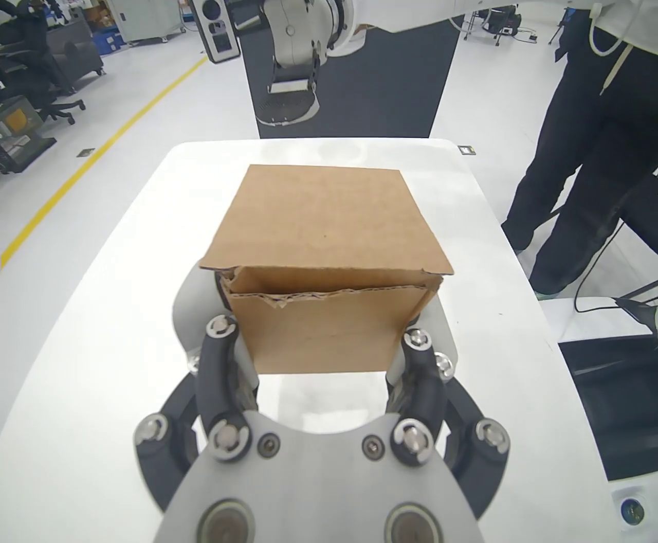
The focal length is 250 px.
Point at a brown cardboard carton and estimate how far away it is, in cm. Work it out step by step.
Pixel: (325, 260)
Edges: (211, 269), (451, 269)
Size in pixels = 451 - 211 = 240 px
Real size ≈ 8.1 cm
Distance from the camera = focal length * real size / size in pixels = 250 * 8.1 / 240 = 8.4 cm
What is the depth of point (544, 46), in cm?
359.9
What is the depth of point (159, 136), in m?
1.887
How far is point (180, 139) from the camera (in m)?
1.854
